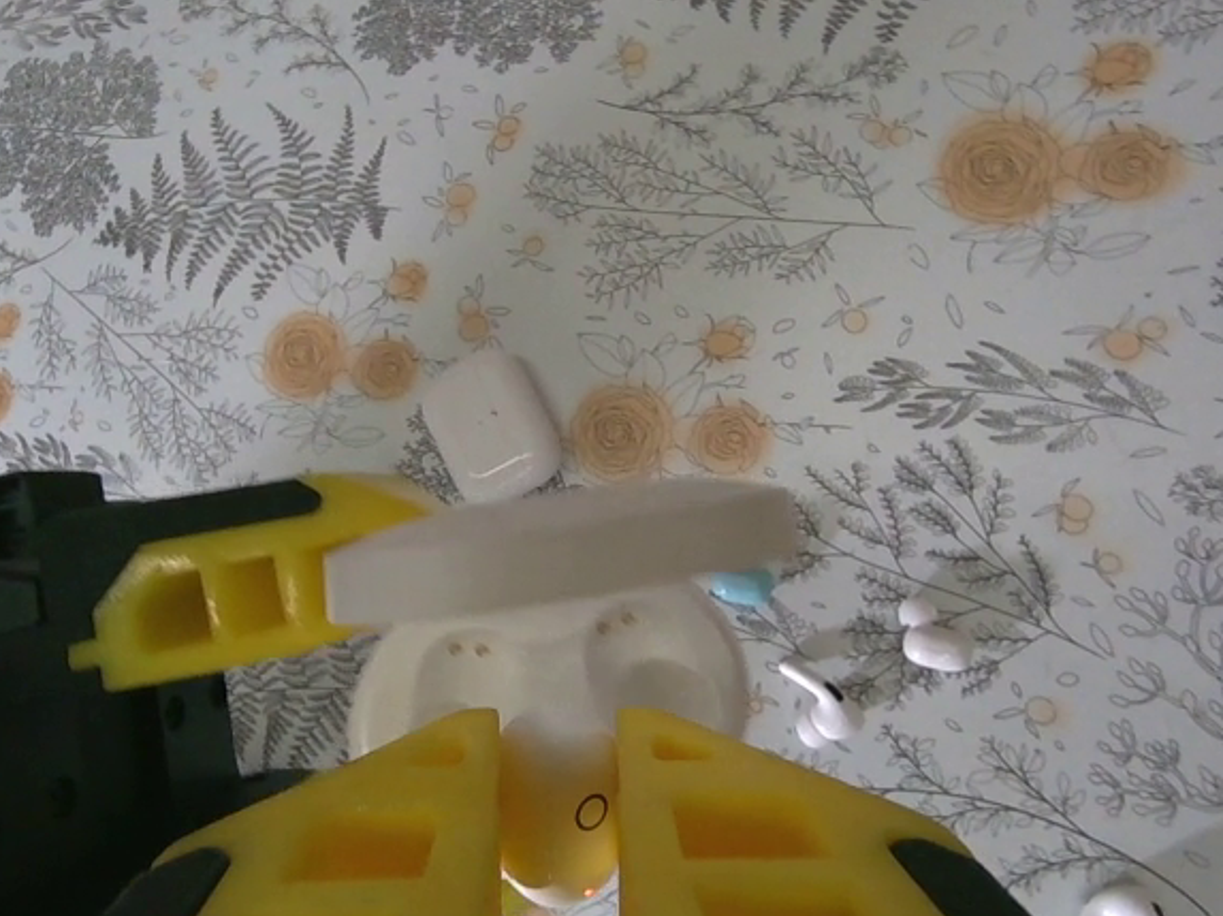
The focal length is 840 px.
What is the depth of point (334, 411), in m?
0.36
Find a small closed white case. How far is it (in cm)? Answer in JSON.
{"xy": [491, 425], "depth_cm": 32.1}
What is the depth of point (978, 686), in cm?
28.3
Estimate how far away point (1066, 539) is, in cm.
28.4
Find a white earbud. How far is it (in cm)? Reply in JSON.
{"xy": [573, 810], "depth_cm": 8.7}
